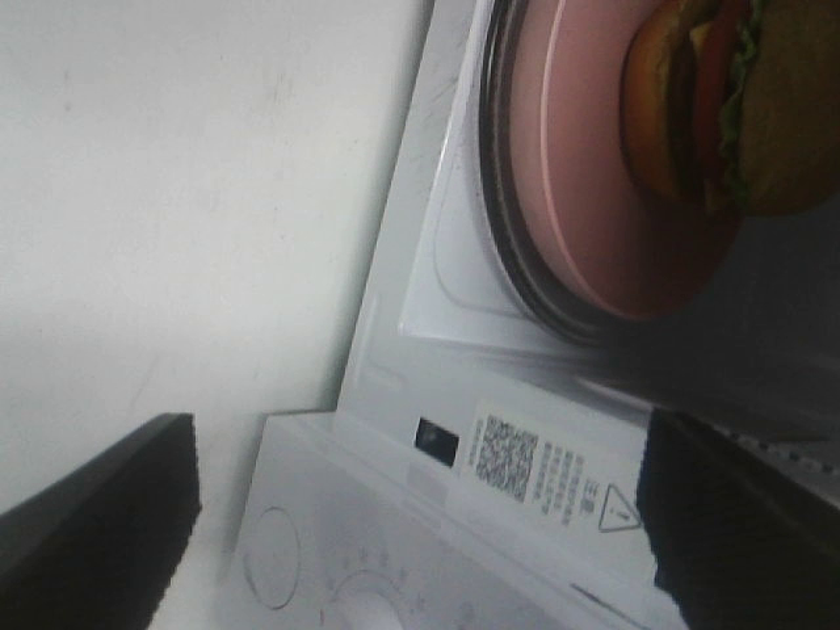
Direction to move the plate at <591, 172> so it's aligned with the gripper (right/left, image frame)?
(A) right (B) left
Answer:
(B)
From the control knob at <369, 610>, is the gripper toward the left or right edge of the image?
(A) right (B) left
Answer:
(A)
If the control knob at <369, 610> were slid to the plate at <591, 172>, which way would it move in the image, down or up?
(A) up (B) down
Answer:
(A)
